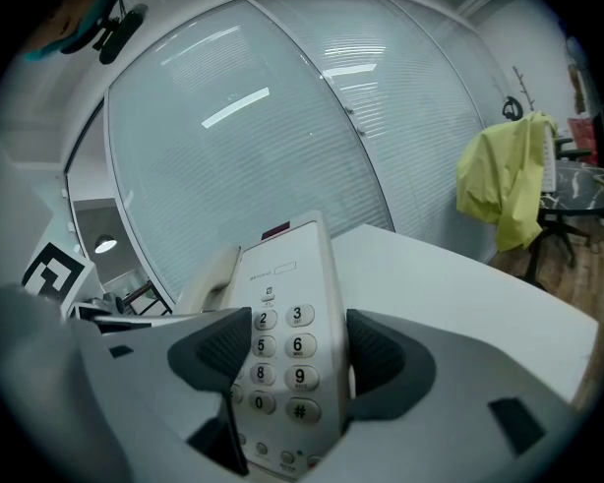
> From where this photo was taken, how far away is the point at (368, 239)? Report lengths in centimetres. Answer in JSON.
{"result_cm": 39.8}
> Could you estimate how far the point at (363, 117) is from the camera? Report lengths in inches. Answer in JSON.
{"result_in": 17.4}
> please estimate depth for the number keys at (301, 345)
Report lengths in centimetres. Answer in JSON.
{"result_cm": 7.5}
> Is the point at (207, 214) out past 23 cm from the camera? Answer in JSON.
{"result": true}
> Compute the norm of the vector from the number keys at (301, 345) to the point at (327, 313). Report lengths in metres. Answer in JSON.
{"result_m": 0.024}
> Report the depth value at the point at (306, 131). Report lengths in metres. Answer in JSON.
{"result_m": 0.454}
